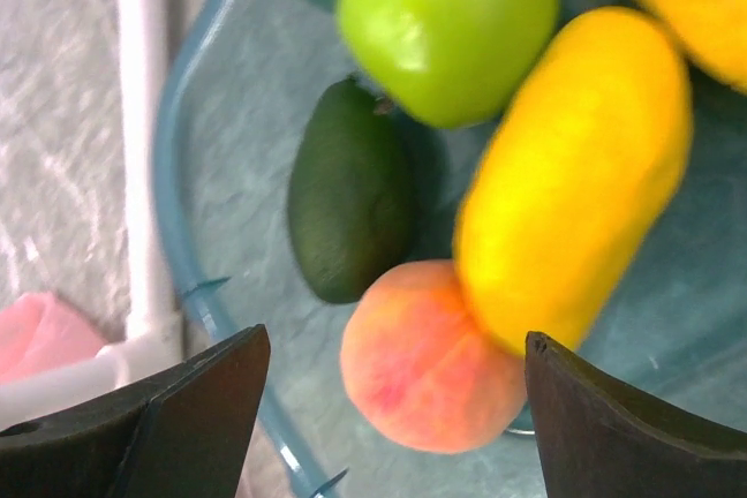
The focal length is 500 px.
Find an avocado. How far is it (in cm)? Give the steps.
Position in the image: (351, 190)
Endpoints: (288, 189), (419, 189)
Size in pixels = 419 - 288 = 131 px
Actual size ~ 5.7 cm
Depth = focal length * actual size / size in pixels = 500 * 5.7 / 131 = 21.8 cm
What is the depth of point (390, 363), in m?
0.18
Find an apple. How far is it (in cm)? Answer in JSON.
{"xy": [445, 52], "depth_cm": 16.3}
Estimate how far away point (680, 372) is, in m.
0.20
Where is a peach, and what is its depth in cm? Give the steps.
Position in the image: (428, 363)
Endpoints: (370, 288), (482, 445)
Size in pixels = sqrt((482 - 370)**2 + (445 - 288)**2) = 193 px
Actual size ~ 7.4 cm
Depth = focal length * actual size / size in pixels = 500 * 7.4 / 193 = 19.2 cm
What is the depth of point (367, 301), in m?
0.20
